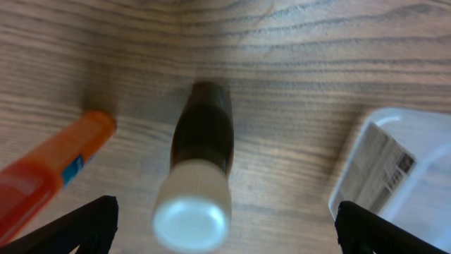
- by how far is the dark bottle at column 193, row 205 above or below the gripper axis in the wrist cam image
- 15mm up.
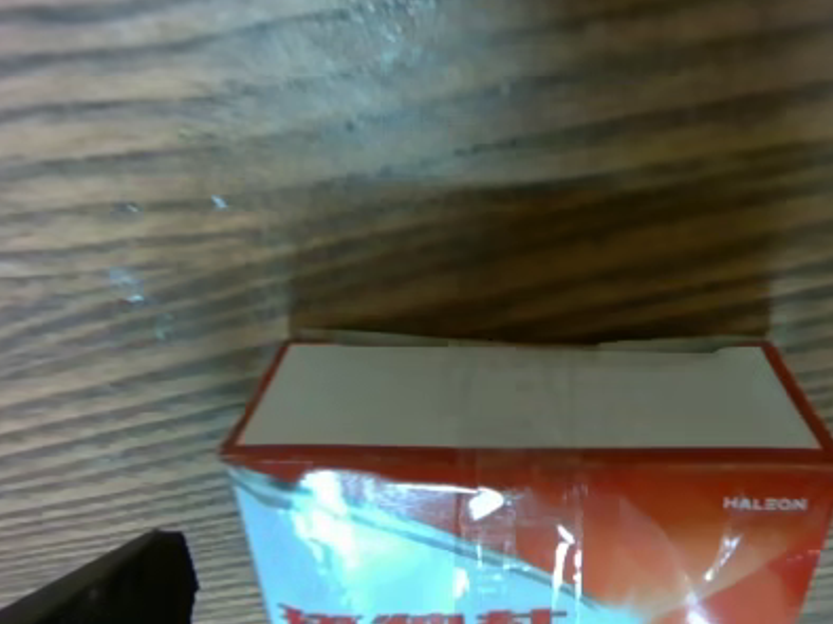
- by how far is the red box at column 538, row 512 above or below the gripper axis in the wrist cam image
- 19mm up.
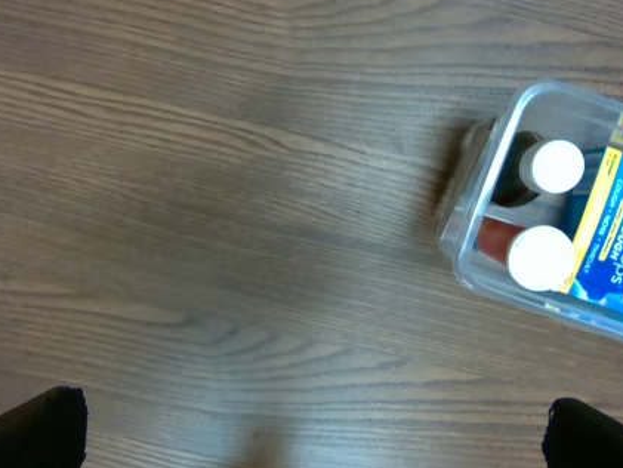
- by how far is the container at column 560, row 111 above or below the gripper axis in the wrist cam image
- 15mm up.
